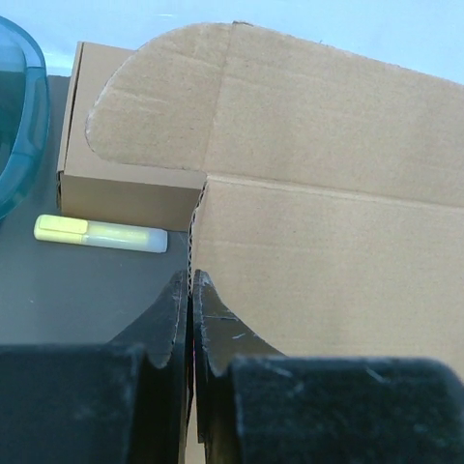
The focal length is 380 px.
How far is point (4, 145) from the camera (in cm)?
37.1
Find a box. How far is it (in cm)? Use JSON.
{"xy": [343, 219], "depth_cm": 18.5}
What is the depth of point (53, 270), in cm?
32.6
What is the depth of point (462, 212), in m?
0.203
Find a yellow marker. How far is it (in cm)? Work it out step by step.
Location: (60, 229)
Edges: (35, 226), (167, 242)
Apparent span = √((167 - 35)² + (242 - 226)²) = 133 px
True span ≈ 11.7 cm
Depth = focal length × true span / apparent span = 380 × 11.7 / 133 = 33.4 cm
